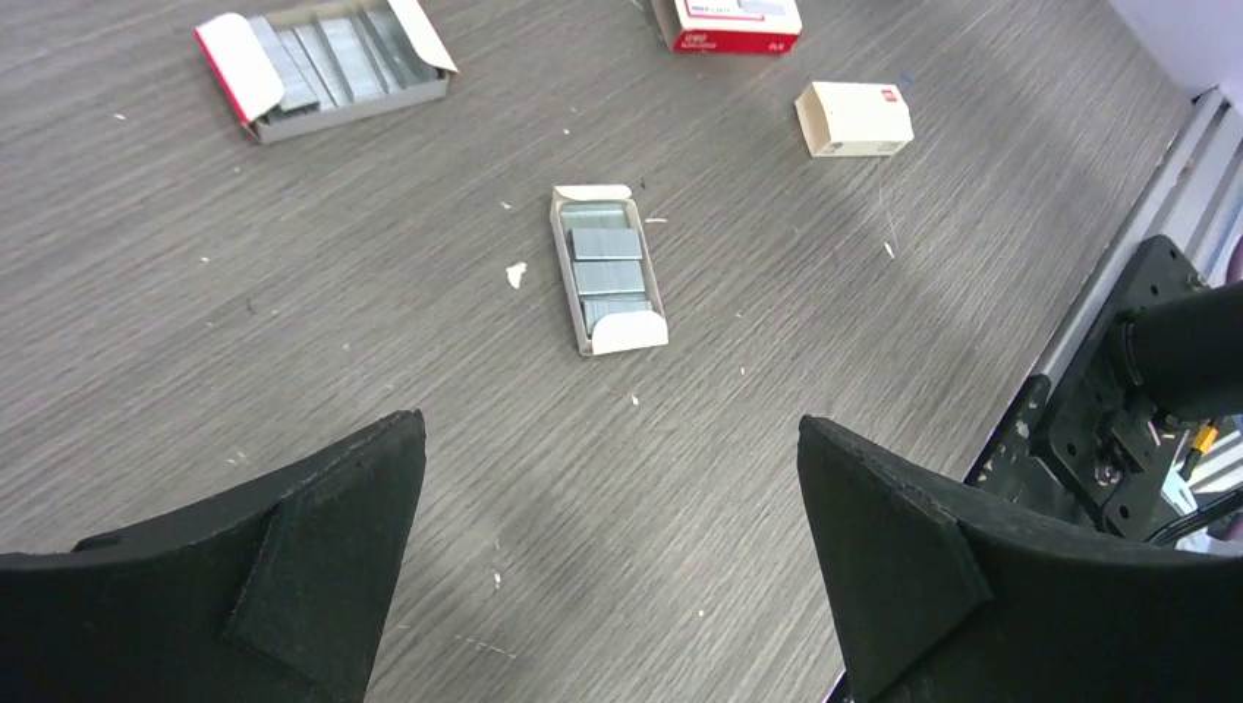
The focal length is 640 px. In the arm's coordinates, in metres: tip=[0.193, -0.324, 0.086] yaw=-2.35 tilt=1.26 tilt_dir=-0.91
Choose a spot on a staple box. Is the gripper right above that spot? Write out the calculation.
Staple box: at (743, 30)
Where the gripper would land: (535, 479)
Error right in the image ≈ 0.080 m
Error up in the image ≈ 0.205 m
Image right, in the arm's axes = (cos(yaw), sin(yaw)) = (cos(-2.35), sin(-2.35)) = (-0.703, -0.711)
Image up, in the arm's axes = (-sin(yaw), cos(yaw)) = (0.711, -0.703)
Move = error right * image right + error up * image up = 0.080 * (-0.703, -0.711) + 0.205 * (0.711, -0.703) = (0.090, -0.201) m
Goal = tip + move = (0.193, -0.324) + (0.090, -0.201) = (0.283, -0.525) m
Length of the move = sqrt(0.090^2 + (-0.201)^2) = 0.220 m
Lined up (within 0.02 m)? 0.220 >= 0.02, so no
